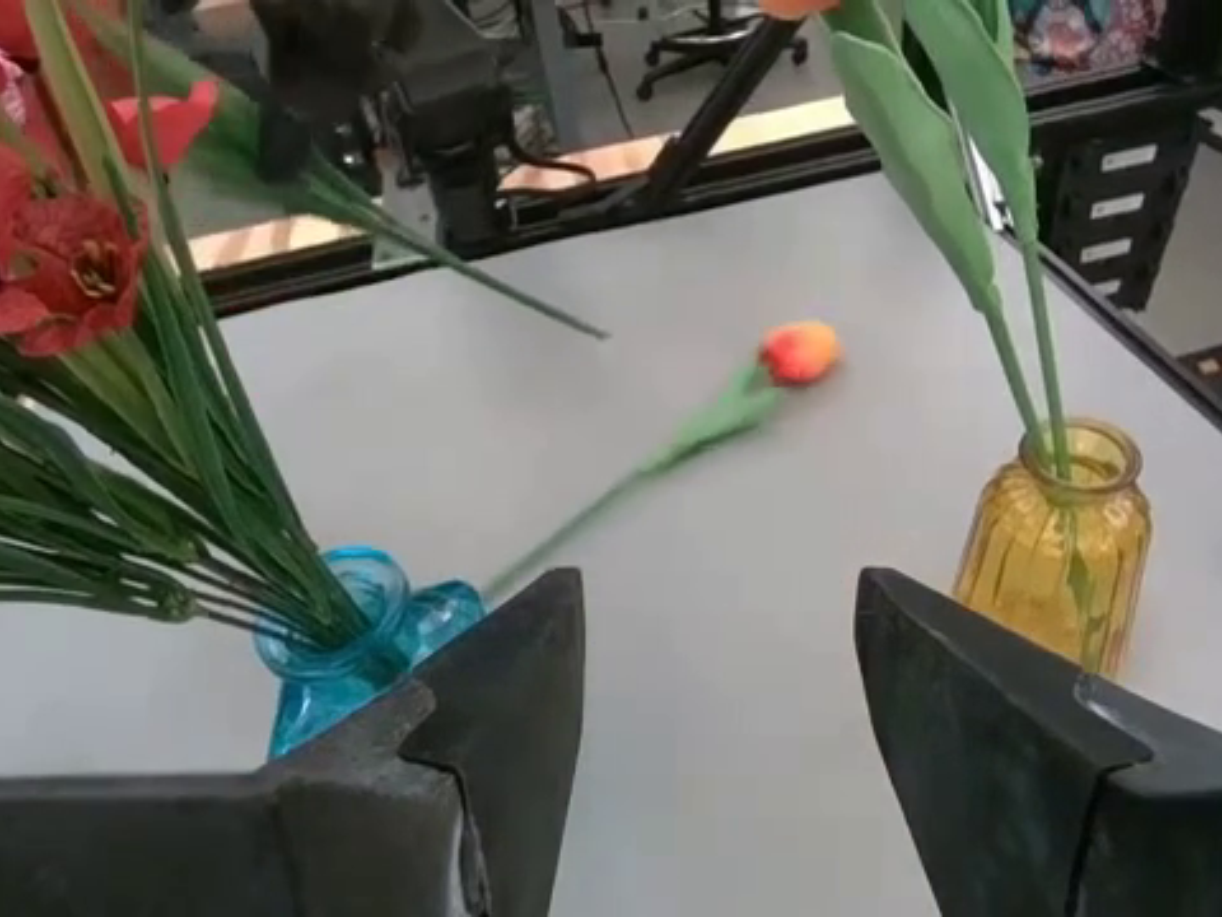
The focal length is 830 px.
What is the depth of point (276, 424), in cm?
53.2
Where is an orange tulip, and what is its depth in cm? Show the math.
Pixel: (798, 345)
Endpoints: (759, 352), (838, 352)
Size in the image = 838 − 759 = 79 px
Actual size ≈ 4.8 cm
Distance from the camera = focal length × actual size ÷ size in the image = 830 × 4.8 ÷ 79 = 50.4 cm
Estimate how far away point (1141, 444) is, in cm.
41.1
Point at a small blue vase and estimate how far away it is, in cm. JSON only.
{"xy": [334, 678], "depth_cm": 23.6}
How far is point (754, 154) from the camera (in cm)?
69.4
